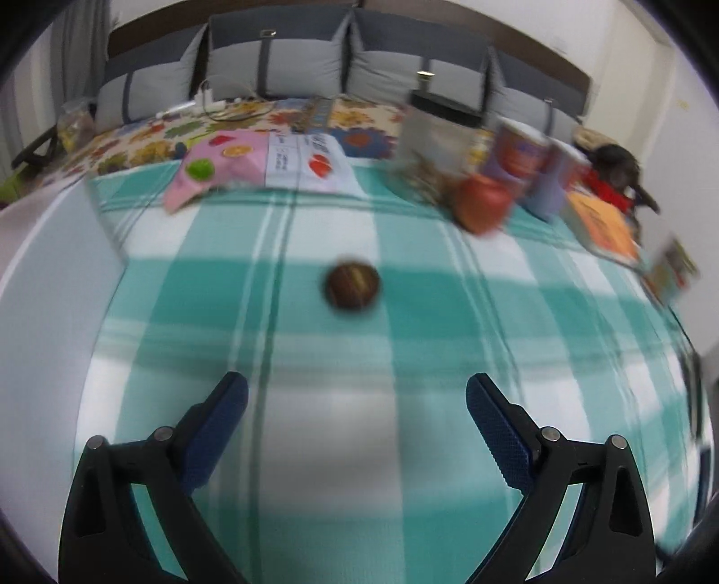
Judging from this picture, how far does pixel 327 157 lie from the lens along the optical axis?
29.0 cm

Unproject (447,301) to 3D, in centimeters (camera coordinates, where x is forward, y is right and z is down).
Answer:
(20.9, 7.1, 0.3)

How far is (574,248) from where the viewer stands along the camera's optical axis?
0.302m

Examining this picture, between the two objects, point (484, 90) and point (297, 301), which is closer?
point (297, 301)

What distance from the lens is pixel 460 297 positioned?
21.3cm

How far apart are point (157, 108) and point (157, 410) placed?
1.187 meters

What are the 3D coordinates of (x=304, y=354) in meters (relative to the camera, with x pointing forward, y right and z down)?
(0.169, -0.032, 0.036)

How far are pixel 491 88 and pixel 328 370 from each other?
4.197ft

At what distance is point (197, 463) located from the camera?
61 mm

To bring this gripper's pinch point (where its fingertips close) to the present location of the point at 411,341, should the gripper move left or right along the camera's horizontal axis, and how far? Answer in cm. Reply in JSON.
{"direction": "right", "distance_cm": 3.8}

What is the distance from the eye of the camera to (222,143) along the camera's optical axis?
248 mm

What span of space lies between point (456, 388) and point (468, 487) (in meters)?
0.066

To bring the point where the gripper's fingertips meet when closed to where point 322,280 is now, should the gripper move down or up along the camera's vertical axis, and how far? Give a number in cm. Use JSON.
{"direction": "up", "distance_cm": 4.7}

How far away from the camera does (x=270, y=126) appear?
0.597 metres

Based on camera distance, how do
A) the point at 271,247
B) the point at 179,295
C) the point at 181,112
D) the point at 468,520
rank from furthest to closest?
1. the point at 181,112
2. the point at 271,247
3. the point at 179,295
4. the point at 468,520

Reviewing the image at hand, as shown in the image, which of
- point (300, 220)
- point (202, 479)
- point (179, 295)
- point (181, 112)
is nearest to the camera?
point (202, 479)

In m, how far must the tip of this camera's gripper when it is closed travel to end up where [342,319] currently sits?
0.061

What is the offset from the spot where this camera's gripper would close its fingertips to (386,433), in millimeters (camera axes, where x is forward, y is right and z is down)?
(13, 18, 43)

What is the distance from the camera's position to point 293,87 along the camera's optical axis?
77.0 centimetres

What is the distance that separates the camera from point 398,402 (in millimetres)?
156

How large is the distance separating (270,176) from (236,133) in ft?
0.323

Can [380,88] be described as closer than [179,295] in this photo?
No

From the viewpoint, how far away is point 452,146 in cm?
24.5

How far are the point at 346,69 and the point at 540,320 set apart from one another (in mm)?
1082

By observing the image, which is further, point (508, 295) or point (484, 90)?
point (484, 90)

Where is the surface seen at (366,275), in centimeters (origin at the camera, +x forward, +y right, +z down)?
(18.8, 0.8, -1.5)

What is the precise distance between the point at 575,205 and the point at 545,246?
0.164 m
